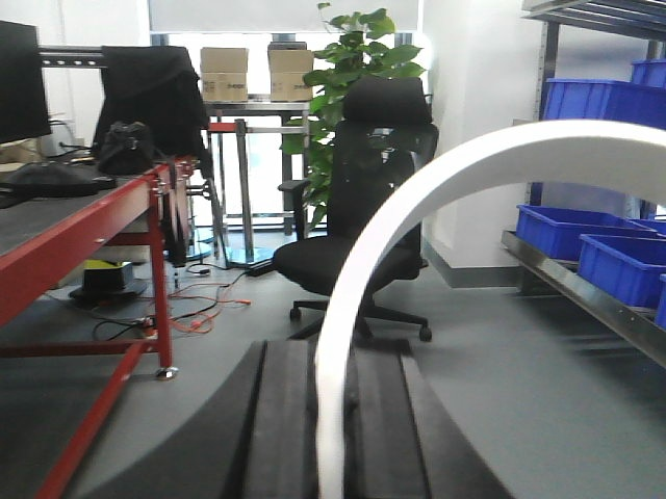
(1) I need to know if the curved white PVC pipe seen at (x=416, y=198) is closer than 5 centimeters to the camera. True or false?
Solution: False
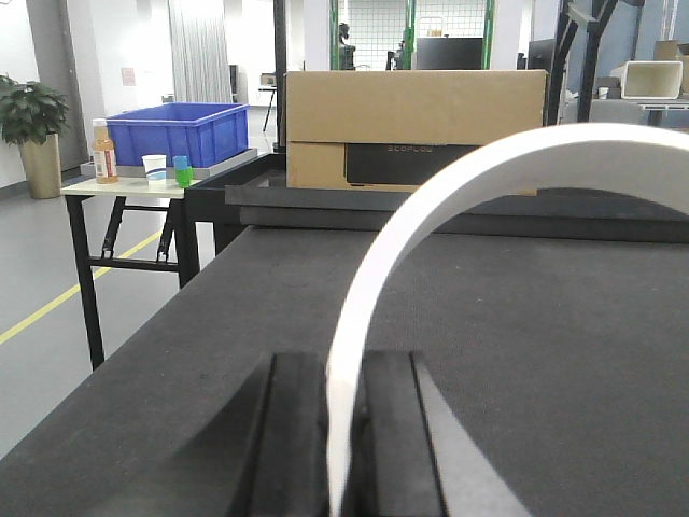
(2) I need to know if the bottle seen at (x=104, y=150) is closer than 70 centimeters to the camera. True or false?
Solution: False
